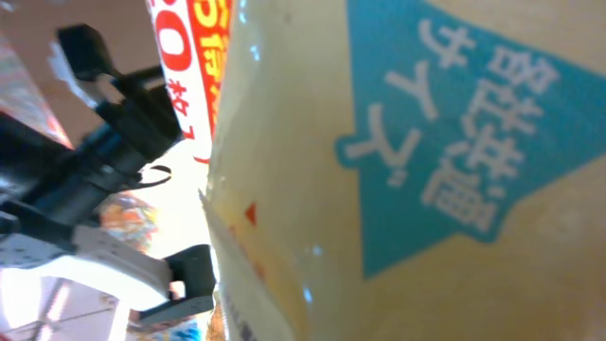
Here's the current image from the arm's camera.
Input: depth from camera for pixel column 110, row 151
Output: 27.8cm.
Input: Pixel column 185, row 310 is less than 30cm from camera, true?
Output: No.
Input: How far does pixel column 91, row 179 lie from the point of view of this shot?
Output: 28.6cm.
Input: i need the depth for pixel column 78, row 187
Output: 28.7cm.
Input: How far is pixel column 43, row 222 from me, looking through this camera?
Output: 29.4cm.
